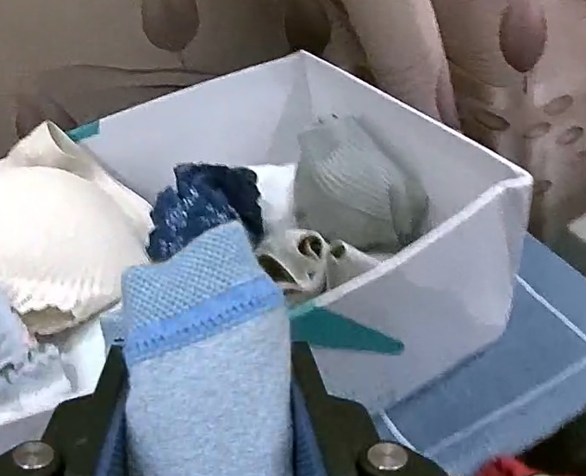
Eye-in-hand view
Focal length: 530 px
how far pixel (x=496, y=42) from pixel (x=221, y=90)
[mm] 285 mm.
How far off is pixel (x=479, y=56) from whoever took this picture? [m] 0.490 m.
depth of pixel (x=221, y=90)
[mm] 377 mm.
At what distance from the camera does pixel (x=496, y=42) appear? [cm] 46.9 cm.
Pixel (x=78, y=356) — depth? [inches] 9.8 in.
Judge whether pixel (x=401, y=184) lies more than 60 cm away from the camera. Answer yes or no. No.
